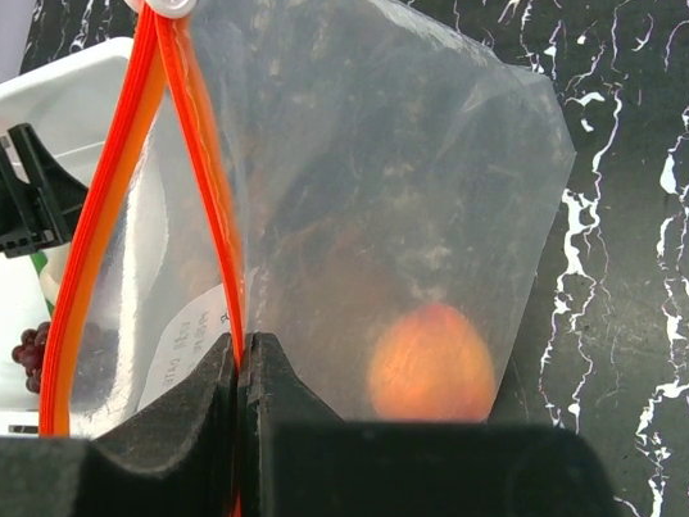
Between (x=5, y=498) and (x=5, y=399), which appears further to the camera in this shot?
(x=5, y=399)

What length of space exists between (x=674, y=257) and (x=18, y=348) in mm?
596

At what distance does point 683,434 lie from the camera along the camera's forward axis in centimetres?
36.4

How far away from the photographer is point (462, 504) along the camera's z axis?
0.104 ft

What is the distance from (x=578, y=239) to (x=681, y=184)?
2.74 inches

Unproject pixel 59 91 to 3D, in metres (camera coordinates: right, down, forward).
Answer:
(-0.258, -0.152, 0.479)

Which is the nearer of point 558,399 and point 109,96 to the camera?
point 558,399

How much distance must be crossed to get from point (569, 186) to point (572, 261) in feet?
0.18

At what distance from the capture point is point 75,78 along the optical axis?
460 millimetres

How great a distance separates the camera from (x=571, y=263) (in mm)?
408

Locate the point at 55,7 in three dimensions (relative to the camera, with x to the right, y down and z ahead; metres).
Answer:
(-0.391, -0.342, 0.718)

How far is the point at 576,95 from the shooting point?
17.06 inches

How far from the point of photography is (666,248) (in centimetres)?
38.9

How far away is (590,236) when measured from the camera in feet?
1.34

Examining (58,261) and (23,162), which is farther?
(58,261)

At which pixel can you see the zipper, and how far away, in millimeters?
[100,196], 119 millimeters

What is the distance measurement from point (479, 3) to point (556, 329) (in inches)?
10.63

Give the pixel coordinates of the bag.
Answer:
(371, 158)

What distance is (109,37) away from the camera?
658mm
